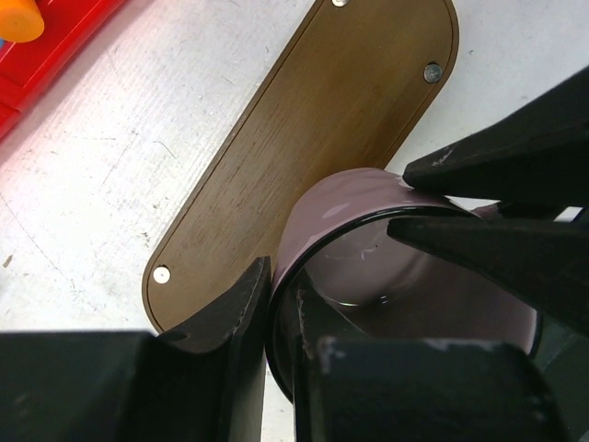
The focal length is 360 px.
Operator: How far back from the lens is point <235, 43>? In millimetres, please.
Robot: Estimated at 258 mm.
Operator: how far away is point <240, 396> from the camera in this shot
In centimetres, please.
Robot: Looks like 7.8 cm.
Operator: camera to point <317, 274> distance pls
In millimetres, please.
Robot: 178 mm or so.
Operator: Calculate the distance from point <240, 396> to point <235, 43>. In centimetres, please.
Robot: It comes to 24.8 cm.
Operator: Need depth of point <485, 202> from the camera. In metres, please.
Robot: Looks like 0.268 m.
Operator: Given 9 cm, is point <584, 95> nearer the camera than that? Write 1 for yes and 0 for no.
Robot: 1
